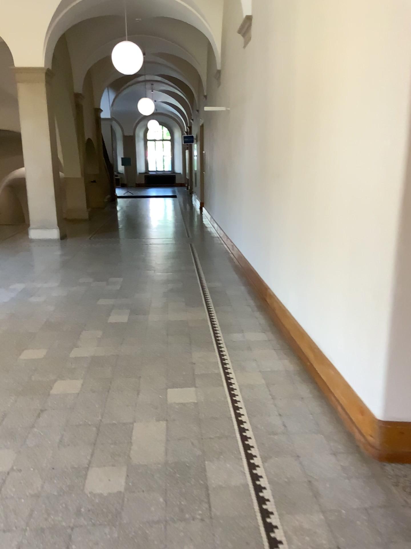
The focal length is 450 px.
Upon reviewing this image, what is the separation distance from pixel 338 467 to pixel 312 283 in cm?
141

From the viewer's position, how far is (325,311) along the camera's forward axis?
3.12 m

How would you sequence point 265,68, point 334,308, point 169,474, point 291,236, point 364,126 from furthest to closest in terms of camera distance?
point 265,68 → point 291,236 → point 334,308 → point 364,126 → point 169,474

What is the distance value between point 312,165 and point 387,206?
4.07 ft

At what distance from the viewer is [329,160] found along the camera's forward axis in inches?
118

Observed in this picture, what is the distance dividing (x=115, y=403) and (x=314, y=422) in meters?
1.26

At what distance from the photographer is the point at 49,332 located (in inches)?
165

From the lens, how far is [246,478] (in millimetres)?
2260

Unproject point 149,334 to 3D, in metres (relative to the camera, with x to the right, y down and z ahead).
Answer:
(-0.50, 0.60, 4.15)

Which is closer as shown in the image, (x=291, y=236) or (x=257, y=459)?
(x=257, y=459)

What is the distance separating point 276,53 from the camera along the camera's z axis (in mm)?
4332

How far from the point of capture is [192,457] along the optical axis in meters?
2.42

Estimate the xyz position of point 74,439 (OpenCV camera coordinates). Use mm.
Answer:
(-734, 967, 2574)

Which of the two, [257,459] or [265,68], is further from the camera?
[265,68]

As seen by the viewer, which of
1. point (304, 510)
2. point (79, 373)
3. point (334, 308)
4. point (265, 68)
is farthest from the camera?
point (265, 68)

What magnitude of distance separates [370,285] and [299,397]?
40.0 inches

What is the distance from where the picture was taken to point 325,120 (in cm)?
305

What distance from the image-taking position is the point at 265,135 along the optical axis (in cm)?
488

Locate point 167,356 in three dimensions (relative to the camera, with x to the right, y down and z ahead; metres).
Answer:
(-0.31, 0.71, 3.69)

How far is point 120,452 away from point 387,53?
7.97 ft

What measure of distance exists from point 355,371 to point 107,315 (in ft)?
9.00

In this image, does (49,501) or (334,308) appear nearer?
(49,501)

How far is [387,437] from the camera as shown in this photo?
234 cm
